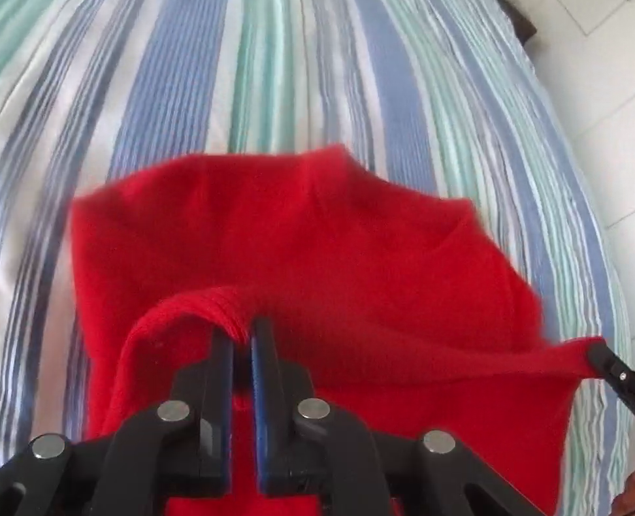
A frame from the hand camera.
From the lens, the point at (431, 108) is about 378 mm away.
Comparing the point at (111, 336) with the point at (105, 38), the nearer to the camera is the point at (111, 336).
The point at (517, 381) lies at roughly 264 mm from the camera.
